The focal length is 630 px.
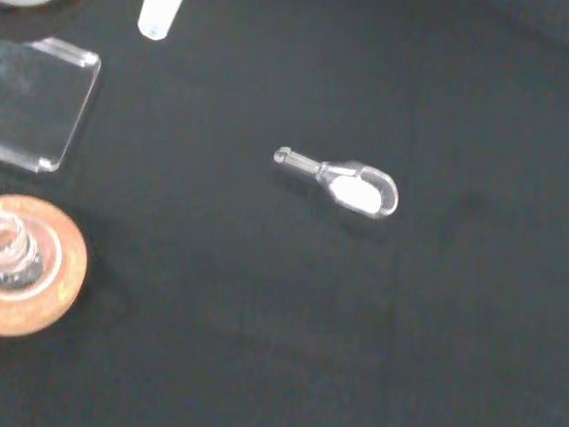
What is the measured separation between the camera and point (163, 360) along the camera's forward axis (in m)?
0.404

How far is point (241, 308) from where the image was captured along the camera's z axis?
436 mm

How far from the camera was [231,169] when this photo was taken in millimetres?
471

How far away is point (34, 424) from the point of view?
1.199 ft

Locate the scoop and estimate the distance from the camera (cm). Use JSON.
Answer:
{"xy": [351, 186], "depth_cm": 49.8}

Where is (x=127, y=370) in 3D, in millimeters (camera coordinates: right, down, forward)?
(-97, 97, 394)

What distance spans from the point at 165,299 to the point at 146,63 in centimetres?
17.9

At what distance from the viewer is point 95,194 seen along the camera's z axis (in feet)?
1.394

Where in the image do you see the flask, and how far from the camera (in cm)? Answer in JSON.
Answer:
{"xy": [0, 249], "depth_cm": 32.0}

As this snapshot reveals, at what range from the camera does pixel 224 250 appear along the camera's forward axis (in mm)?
446

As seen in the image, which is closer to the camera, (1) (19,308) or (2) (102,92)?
(1) (19,308)

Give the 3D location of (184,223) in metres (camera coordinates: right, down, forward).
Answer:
(-0.070, 0.007, 0.442)

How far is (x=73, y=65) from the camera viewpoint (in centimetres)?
45.1

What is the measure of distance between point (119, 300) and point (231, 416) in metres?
0.104

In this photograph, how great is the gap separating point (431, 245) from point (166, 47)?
26.2 centimetres

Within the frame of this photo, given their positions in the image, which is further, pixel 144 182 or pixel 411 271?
pixel 411 271

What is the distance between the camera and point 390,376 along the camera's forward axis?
0.462 meters

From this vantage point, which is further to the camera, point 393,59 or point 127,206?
point 393,59

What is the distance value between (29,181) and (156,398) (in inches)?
6.30
